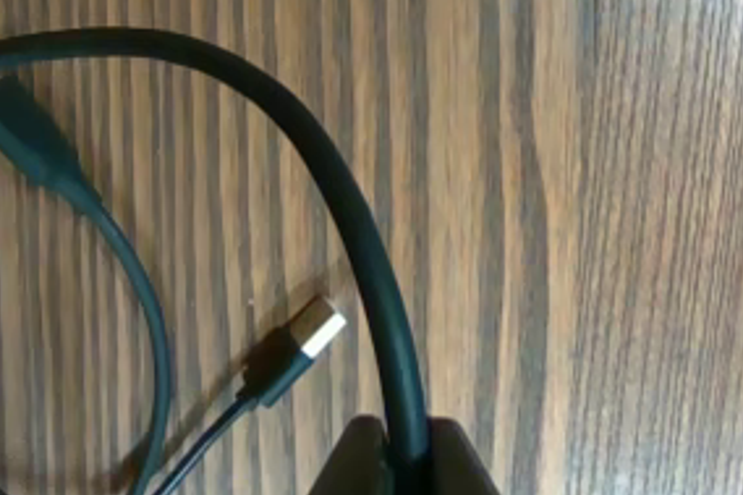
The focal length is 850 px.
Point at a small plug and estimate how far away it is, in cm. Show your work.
Position in the image: (286, 354)
Endpoints: (245, 396), (330, 303)
Apparent size = sqrt((330 - 245)**2 + (396 - 303)**2) = 126 px
True size ~ 3.2 cm
Distance from the camera = focal length * true size / apparent size = 850 * 3.2 / 126 = 21.6 cm
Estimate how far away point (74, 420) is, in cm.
21.6
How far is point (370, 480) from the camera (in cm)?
7.5
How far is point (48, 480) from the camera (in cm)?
21.7
